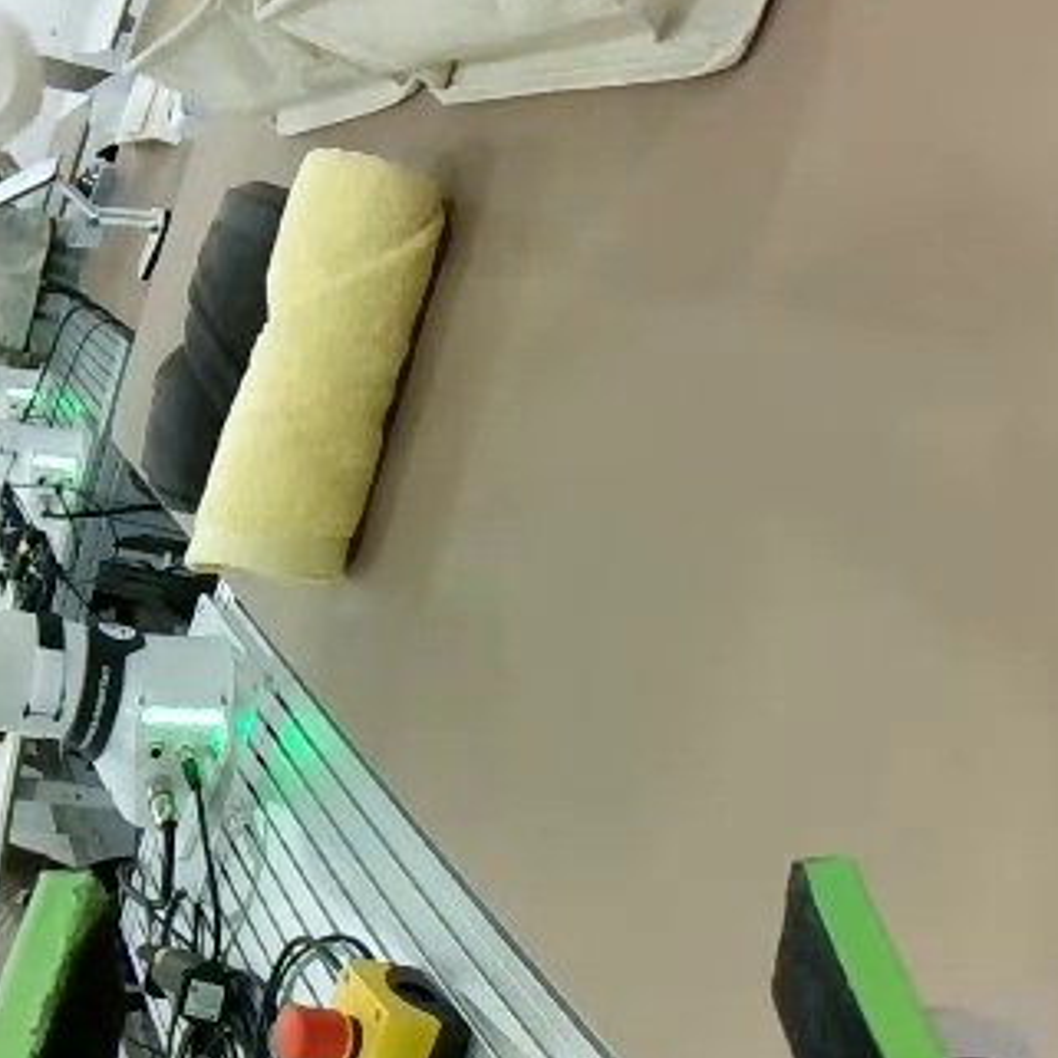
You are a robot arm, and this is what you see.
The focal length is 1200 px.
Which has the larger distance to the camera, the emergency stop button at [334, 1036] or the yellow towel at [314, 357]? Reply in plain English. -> It's the emergency stop button.
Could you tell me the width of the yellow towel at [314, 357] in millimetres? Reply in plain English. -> 71 mm wide.
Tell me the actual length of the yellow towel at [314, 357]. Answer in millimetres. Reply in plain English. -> 208 mm.
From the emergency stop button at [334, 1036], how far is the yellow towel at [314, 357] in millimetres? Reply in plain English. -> Estimated: 389 mm.
